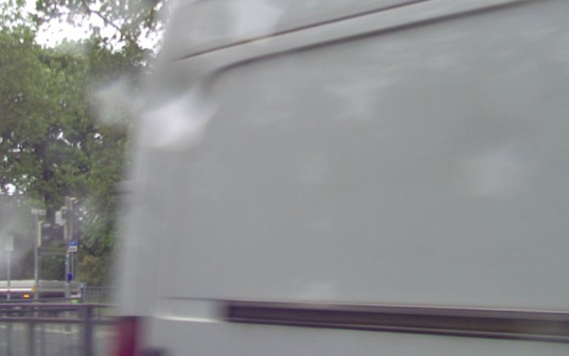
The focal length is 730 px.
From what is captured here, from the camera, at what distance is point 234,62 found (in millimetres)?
2230

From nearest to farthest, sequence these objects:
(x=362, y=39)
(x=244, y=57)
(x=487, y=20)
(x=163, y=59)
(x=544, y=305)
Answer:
(x=544, y=305), (x=487, y=20), (x=362, y=39), (x=244, y=57), (x=163, y=59)

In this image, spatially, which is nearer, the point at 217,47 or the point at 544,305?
the point at 544,305

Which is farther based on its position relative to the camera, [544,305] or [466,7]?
[466,7]

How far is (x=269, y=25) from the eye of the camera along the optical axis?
2178 millimetres

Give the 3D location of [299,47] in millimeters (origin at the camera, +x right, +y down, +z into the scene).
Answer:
(31, -354, 2167)

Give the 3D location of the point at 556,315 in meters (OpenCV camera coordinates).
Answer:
(0.57, 0.29, 1.72)

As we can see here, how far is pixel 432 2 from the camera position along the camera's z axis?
6.61ft

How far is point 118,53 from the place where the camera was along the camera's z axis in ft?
7.91

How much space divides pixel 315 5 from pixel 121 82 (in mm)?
671

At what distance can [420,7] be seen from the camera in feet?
6.65

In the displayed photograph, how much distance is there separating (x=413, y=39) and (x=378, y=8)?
0.42ft

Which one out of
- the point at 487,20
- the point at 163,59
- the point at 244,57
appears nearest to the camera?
the point at 487,20

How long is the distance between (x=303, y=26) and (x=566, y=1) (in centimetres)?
62

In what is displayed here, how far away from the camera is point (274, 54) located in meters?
2.19

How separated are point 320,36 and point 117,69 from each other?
2.19ft

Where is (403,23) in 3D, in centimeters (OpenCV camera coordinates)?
(29, -38, 204)

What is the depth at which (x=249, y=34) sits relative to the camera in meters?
2.21

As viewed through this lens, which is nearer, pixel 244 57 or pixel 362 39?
pixel 362 39

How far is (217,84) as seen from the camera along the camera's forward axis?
88.0 inches

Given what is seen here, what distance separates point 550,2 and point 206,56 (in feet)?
2.92

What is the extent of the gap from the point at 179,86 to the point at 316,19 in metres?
0.47

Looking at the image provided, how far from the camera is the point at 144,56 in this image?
2.38 m
